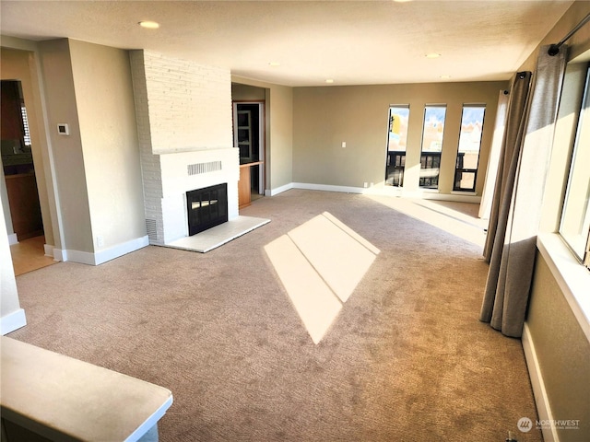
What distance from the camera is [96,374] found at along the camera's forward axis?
124 centimetres

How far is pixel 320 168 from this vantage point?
30.2 feet

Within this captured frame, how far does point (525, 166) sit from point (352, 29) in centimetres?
181

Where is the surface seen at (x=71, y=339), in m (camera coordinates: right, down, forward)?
(-1.72, 0.91, 2.83)

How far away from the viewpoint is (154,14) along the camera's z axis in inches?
113

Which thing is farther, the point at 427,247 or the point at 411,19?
the point at 427,247

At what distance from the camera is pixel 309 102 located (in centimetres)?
891

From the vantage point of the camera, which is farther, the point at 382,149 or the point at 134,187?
the point at 382,149

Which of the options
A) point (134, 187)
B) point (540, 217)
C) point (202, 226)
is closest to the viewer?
point (540, 217)

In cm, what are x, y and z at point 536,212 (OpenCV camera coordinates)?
(172, -6, 262)

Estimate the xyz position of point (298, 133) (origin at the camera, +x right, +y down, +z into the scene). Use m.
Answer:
(0.08, -2.17, 9.20)

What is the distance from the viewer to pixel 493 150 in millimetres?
6180

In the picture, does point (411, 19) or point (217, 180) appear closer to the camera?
point (411, 19)

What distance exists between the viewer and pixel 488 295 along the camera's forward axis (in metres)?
3.09

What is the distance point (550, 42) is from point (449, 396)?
118 inches

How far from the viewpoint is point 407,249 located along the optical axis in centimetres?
502

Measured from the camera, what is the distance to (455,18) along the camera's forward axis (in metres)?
2.92

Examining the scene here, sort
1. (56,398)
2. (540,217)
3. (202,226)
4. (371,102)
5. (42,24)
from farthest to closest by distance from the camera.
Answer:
(371,102) → (202,226) → (42,24) → (540,217) → (56,398)

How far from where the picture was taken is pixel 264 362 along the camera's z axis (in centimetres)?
257

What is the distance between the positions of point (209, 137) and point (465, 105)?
17.7 feet

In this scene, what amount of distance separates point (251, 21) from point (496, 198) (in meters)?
3.22

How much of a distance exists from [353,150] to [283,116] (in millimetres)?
1842

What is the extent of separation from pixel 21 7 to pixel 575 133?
13.3 feet
